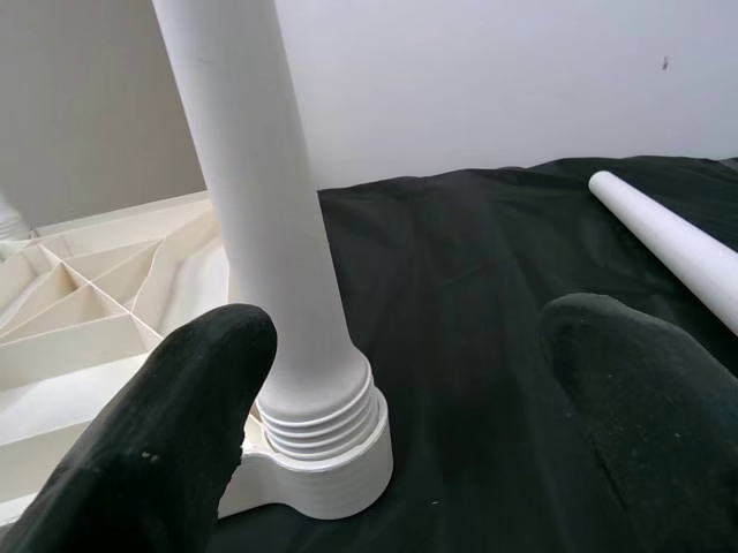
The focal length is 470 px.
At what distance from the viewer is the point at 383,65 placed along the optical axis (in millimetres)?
501

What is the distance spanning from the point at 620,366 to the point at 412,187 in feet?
1.469

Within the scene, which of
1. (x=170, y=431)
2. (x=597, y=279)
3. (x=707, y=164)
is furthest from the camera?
(x=707, y=164)

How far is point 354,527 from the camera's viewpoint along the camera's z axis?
187 millimetres

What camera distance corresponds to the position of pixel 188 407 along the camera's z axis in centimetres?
6.6

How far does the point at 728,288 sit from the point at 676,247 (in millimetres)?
52

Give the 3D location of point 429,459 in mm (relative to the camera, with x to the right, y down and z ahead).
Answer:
(27, 83, 205)

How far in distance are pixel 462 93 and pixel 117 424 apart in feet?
1.622

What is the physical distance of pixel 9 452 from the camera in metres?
0.203

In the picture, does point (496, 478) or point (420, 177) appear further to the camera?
point (420, 177)

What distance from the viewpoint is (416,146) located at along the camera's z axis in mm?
530

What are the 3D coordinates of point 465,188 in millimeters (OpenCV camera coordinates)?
(100, -85, 478)

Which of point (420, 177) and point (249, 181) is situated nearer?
point (249, 181)

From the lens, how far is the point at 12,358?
308 millimetres

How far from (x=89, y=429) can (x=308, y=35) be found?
53.2 cm

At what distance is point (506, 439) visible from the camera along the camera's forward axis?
0.672 feet

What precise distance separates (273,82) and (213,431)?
11.6 centimetres

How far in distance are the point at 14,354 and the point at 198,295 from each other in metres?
0.124

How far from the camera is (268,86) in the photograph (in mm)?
148

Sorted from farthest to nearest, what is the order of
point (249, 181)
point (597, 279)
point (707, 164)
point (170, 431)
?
point (707, 164) > point (597, 279) > point (249, 181) > point (170, 431)

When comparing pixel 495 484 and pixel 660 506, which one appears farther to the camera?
pixel 495 484

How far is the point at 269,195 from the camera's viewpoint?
157 millimetres

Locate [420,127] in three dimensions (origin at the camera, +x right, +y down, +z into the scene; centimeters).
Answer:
(5.8, -16.1, 51.9)
